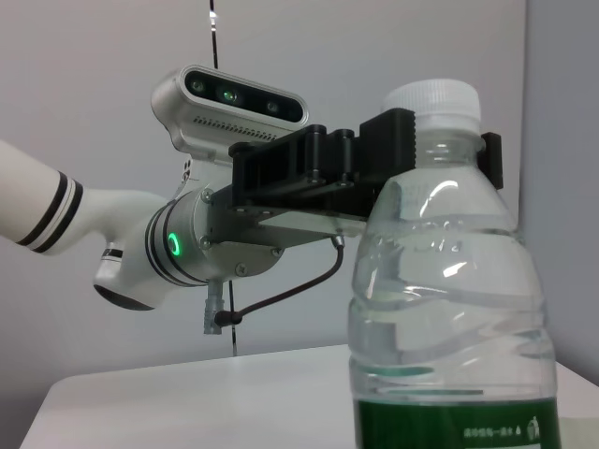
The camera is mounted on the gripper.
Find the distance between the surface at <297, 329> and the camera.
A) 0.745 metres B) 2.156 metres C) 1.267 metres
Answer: A)
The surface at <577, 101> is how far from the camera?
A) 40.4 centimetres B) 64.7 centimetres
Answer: B)
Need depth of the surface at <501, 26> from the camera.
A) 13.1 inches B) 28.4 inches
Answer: B)
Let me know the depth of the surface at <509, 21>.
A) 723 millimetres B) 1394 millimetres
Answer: A)
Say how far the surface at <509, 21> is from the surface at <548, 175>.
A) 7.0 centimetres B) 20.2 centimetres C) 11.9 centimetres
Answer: B)
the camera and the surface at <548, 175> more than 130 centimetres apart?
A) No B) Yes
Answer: A)
